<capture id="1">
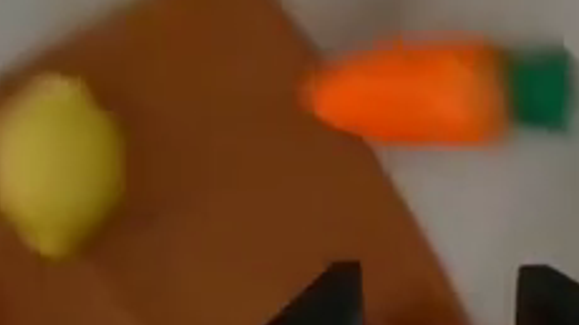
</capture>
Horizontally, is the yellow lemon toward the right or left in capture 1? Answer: left
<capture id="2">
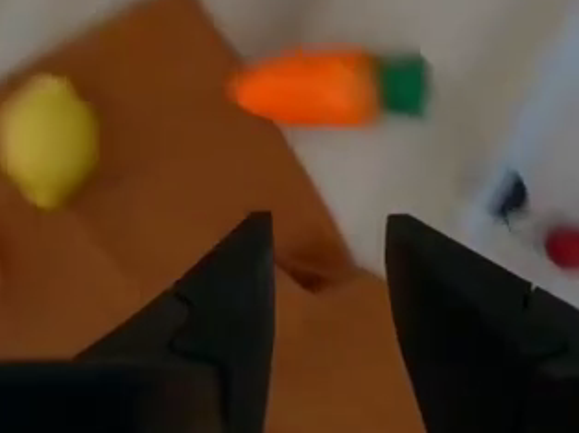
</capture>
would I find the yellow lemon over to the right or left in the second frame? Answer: left
